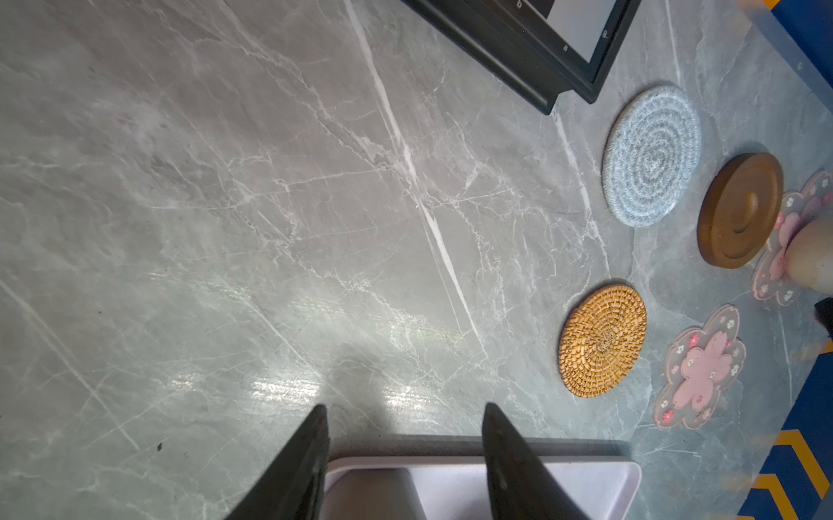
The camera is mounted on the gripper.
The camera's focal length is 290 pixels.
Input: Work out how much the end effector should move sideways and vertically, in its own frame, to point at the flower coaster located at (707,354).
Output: 35.3 centimeters to the right, 16.4 centimeters down
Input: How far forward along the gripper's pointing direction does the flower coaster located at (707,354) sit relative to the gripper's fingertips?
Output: 19.4 centimeters
